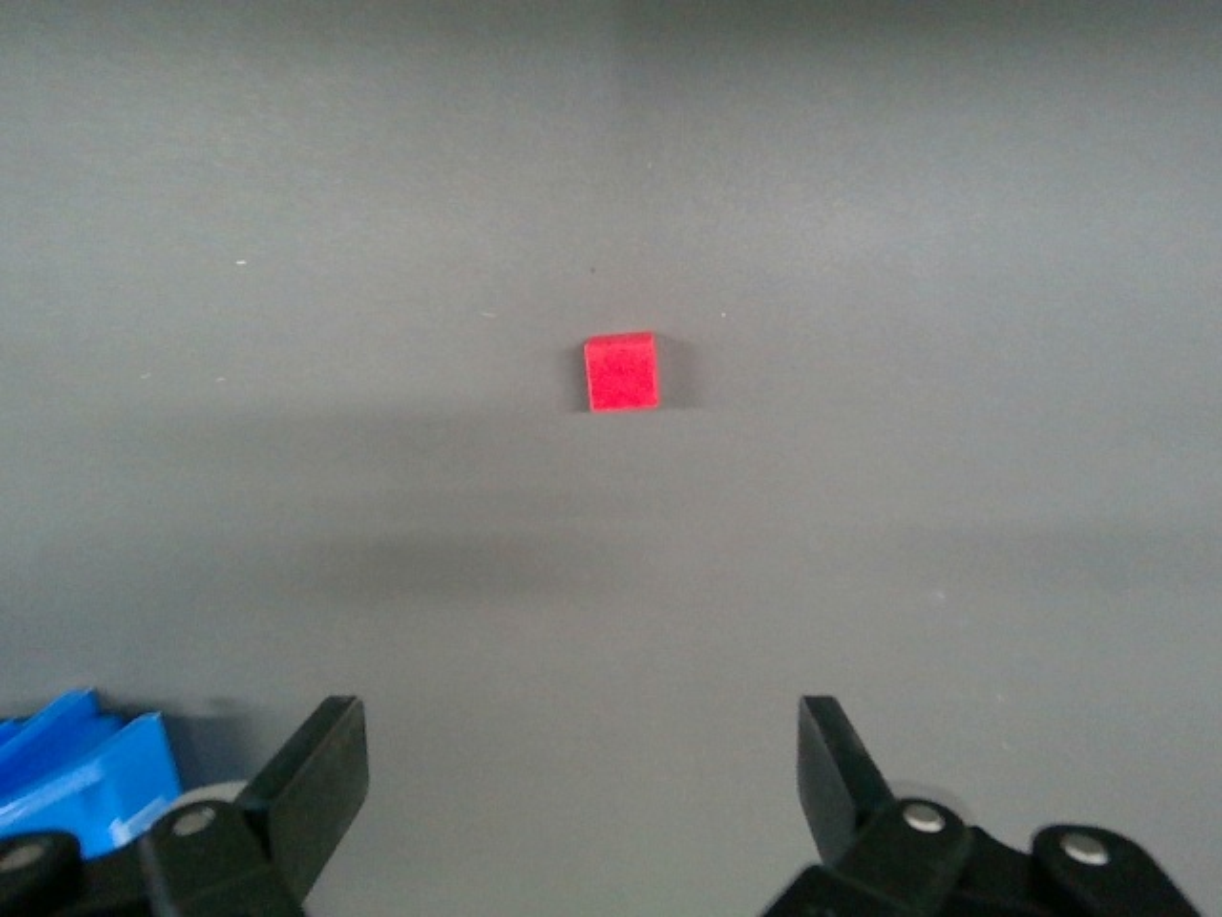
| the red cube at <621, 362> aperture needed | 3.6 centimeters |
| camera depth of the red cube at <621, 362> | 39.3 centimeters |
